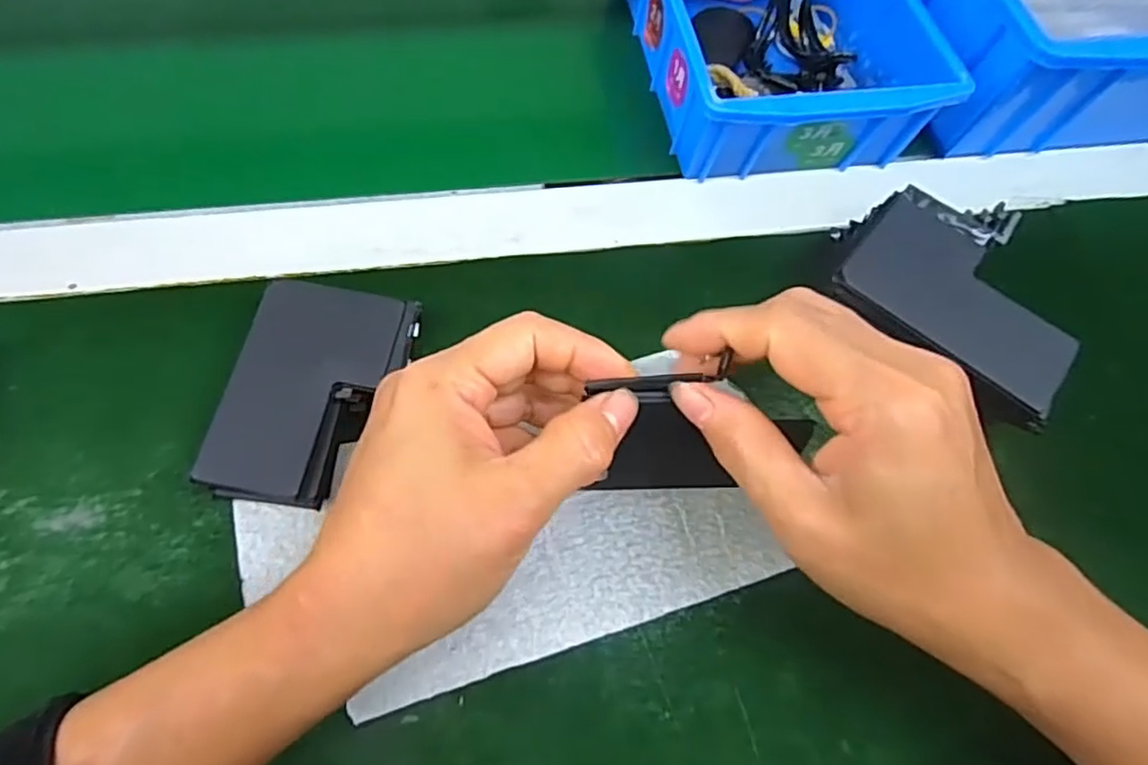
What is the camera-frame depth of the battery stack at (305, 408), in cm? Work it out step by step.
Edges: (351, 289), (264, 502)
True size across the line of sight ≈ 9.5 cm
Apparent size = √((351 - 264)² + (502 - 289)²) = 230 px
Focal length ≈ 670 px
Depth = focal length × true size / apparent size = 670 × 9.5 / 230 = 27.7 cm
